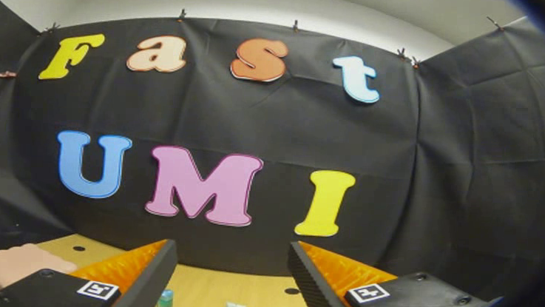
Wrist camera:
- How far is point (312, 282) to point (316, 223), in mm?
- 740 mm.
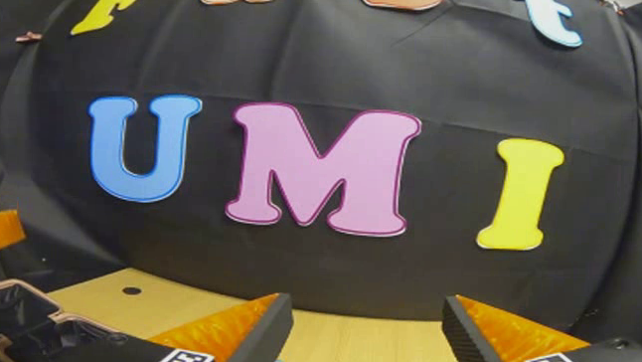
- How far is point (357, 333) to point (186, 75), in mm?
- 824 mm.
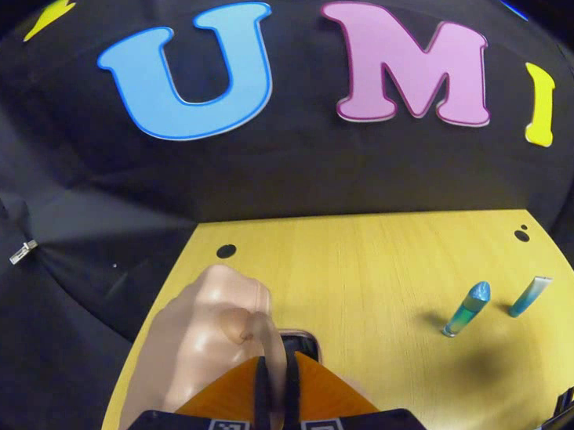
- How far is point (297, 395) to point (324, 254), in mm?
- 518 mm.
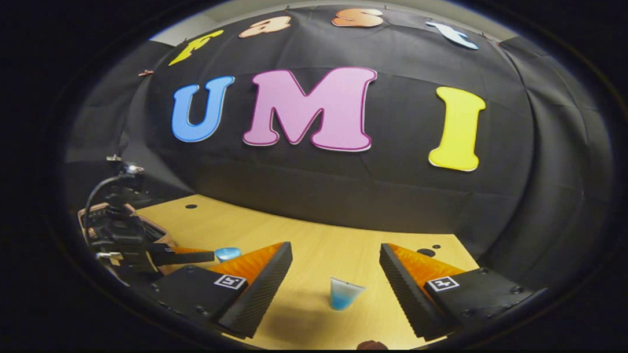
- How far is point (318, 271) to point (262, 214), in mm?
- 380 mm.
